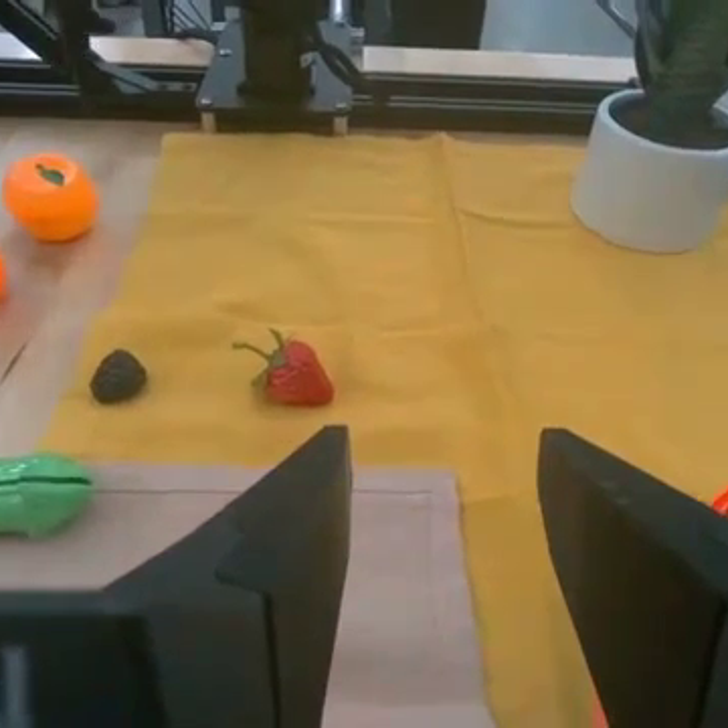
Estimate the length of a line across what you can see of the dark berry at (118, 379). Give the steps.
Actual size ≈ 2.7 cm
Edge pixels: (97, 400), (138, 360)
Apparent size = √((138 − 97)² + (400 − 360)²) = 57 px
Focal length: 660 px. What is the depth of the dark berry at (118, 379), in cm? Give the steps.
Depth = focal length × actual size / apparent size = 660 × 2.7 / 57 = 31.3 cm
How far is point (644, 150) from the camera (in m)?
0.409
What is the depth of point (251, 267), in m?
0.410
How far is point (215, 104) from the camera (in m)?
0.525
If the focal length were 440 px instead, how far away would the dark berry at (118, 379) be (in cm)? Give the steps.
Depth = focal length × actual size / apparent size = 440 × 2.7 / 57 = 20.8 cm
